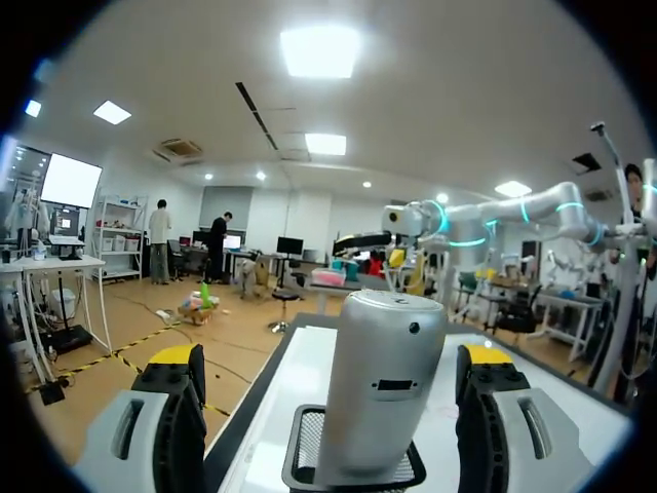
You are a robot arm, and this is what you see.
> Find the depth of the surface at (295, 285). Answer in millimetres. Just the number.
4438
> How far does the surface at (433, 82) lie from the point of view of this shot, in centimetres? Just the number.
140.8
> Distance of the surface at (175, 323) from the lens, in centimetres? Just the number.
187.1
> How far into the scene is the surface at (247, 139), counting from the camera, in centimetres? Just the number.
289.1
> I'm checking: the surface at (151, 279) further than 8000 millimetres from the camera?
Nope.
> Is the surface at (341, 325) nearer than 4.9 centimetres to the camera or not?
Nope.
